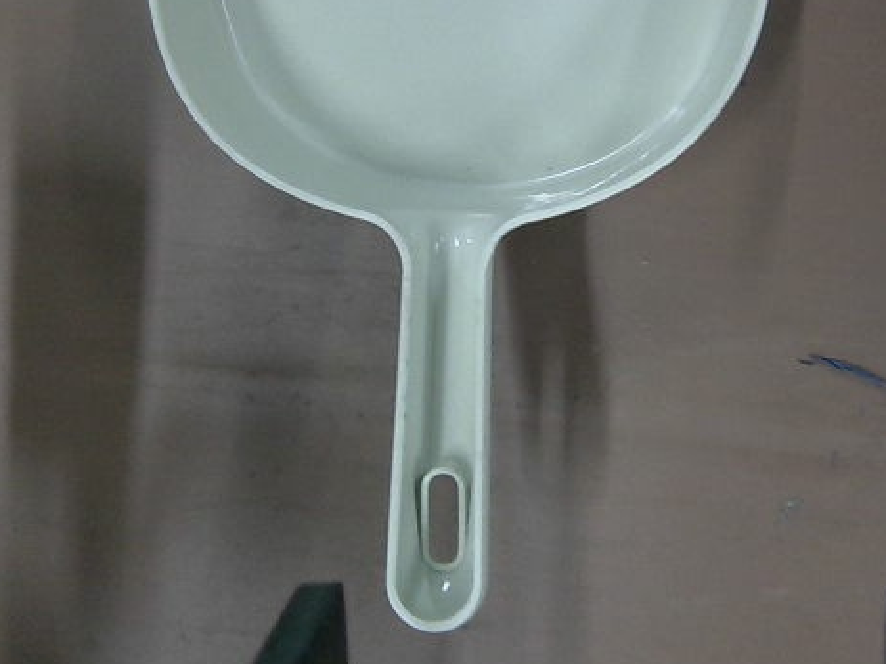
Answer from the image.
Input: Determine the displacement, expressed in the gripper frame, that brings the fingertips to the pale green plastic dustpan. A rough figure will do. Don't use digits.
Output: left by five centimetres / up by thirteen centimetres / forward by twenty-one centimetres
Input: State the lateral offset of the dustpan handle with respect to the gripper tips. A rough figure will do. Don't use digits.
Output: left by five centimetres
Input: If I'm looking through this camera, how far away is the dustpan handle? A rough figure will do. Don't use digits.
Output: twenty-nine centimetres
